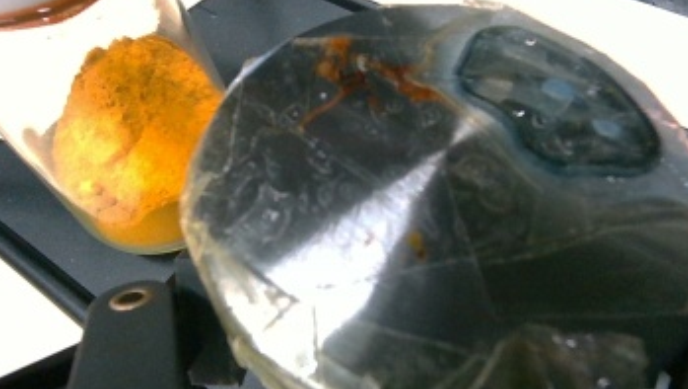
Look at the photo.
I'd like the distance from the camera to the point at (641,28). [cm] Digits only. 27.1
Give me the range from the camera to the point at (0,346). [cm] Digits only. 19.7
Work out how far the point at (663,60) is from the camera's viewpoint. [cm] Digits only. 26.0
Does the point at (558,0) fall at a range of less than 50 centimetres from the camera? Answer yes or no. Yes.
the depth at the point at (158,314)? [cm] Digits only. 7.5
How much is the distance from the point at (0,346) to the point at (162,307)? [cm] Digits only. 17.5
